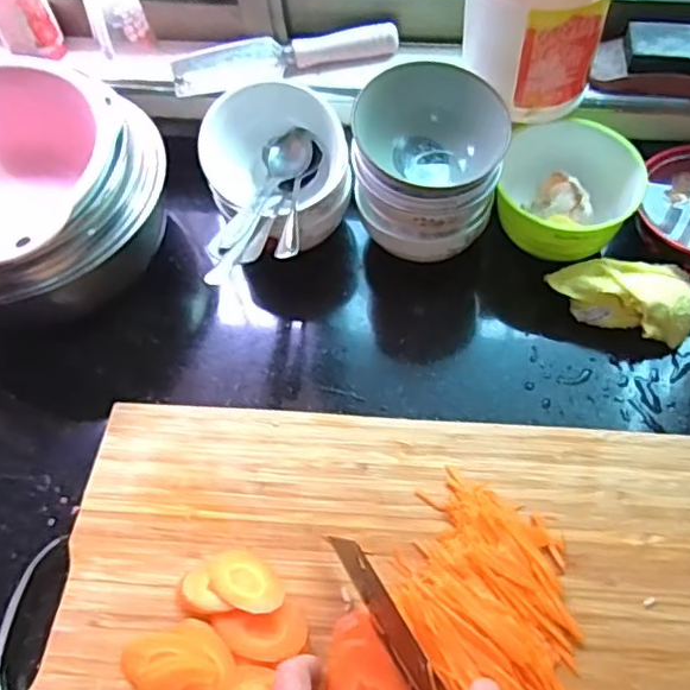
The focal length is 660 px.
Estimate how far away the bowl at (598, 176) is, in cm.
56.2
